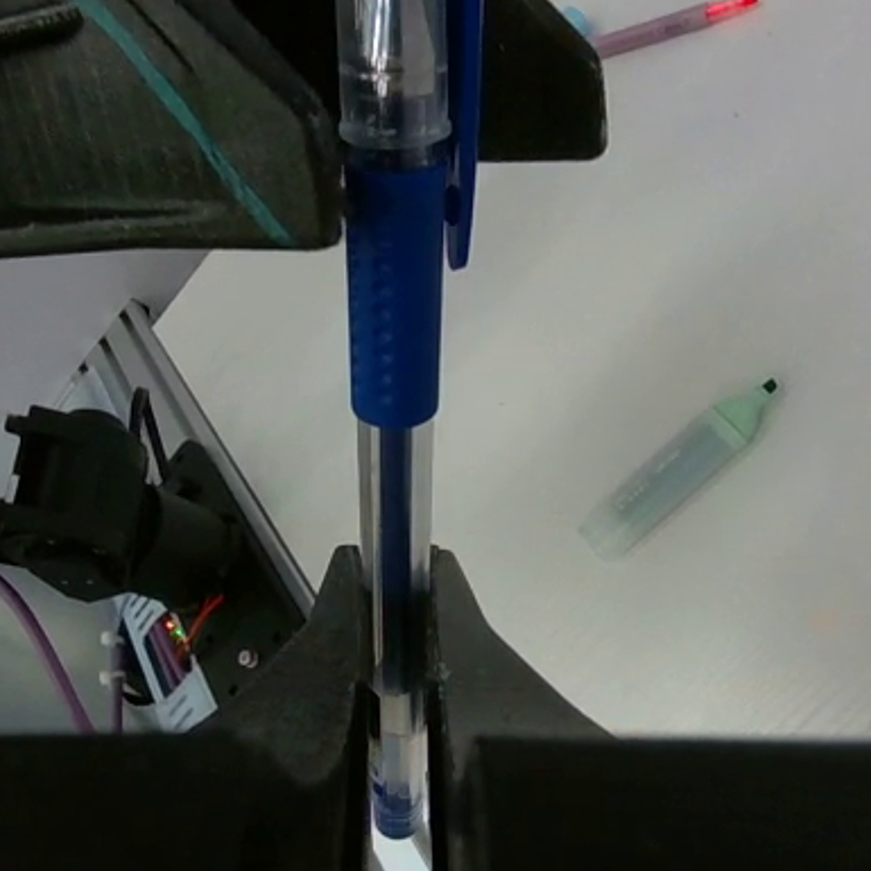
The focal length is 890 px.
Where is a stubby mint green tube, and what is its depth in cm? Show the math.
Location: (682, 464)
Edge pixels: (591, 546), (780, 383)
Apparent span = sqrt((780 - 591)**2 + (546 - 383)**2) = 250 px
True span ~ 10.4 cm
Distance from the camera = focal length * true span / apparent span = 890 * 10.4 / 250 = 37.0 cm
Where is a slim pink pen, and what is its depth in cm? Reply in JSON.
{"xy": [677, 19], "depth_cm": 47.4}
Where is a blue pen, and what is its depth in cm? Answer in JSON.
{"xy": [397, 311], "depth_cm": 9.3}
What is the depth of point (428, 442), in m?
0.106
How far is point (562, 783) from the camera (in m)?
0.034
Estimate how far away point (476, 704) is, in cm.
8.5
